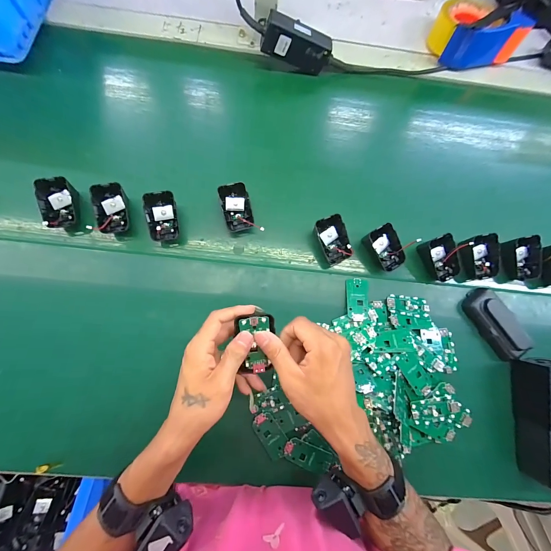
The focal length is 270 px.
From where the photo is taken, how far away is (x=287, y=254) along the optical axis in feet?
1.37

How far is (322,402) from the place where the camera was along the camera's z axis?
0.25m

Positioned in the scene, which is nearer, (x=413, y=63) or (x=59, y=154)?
(x=413, y=63)

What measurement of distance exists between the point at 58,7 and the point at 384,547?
0.95 metres

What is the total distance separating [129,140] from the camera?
2.492 feet

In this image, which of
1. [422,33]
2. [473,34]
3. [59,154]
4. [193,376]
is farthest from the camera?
[59,154]

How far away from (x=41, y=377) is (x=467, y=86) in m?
0.97

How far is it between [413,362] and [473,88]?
0.58 meters

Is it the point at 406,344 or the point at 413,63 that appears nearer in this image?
the point at 406,344

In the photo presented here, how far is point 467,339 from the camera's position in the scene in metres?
0.42

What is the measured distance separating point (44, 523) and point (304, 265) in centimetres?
65.5

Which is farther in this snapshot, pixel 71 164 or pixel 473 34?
pixel 71 164

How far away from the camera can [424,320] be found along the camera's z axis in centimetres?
39.7

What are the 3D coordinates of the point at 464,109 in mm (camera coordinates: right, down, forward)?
(427, -374, 597)

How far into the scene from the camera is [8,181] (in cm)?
65.6

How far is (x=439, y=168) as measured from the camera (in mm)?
549

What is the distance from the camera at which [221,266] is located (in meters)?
0.39

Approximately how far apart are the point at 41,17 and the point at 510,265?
0.90 metres

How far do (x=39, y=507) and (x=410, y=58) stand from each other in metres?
1.09

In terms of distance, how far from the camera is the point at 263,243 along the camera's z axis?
0.80m

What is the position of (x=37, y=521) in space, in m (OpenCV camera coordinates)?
(-0.429, 0.443, 0.484)

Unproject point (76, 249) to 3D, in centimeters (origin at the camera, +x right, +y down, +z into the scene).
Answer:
(-28.6, -3.8, 38.0)

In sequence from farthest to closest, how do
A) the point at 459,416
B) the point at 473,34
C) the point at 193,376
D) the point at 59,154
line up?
the point at 59,154 > the point at 473,34 > the point at 459,416 > the point at 193,376
